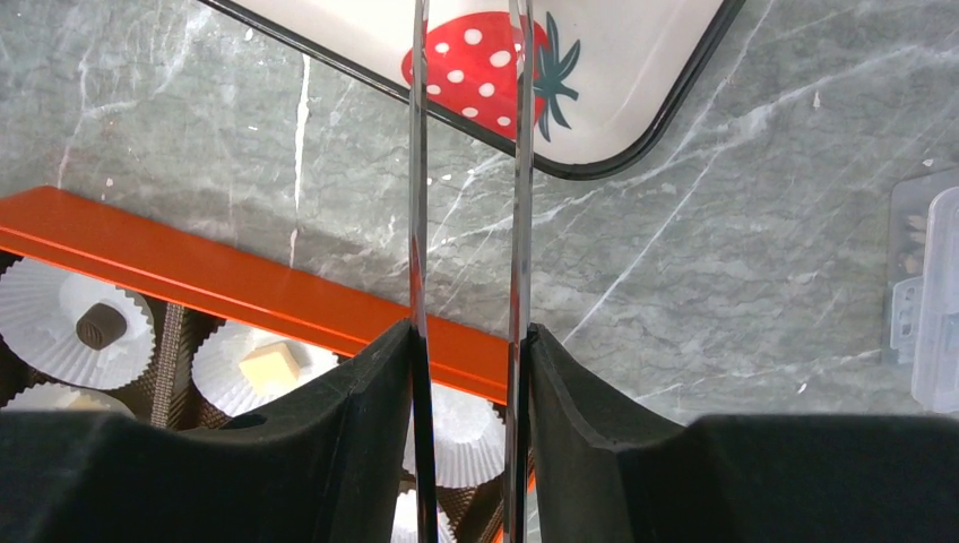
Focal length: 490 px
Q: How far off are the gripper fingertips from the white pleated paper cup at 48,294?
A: Around 10.9in, I'd say.
